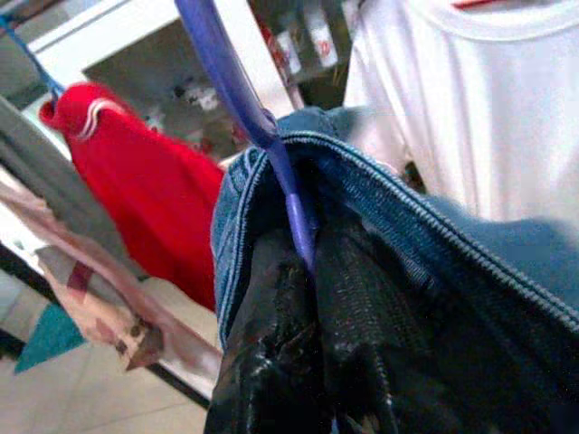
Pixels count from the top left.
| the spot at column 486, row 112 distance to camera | 39.3cm. |
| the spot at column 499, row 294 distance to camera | 7.4cm. |
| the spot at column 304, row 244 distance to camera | 8.3cm. |
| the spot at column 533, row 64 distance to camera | 34.1cm. |
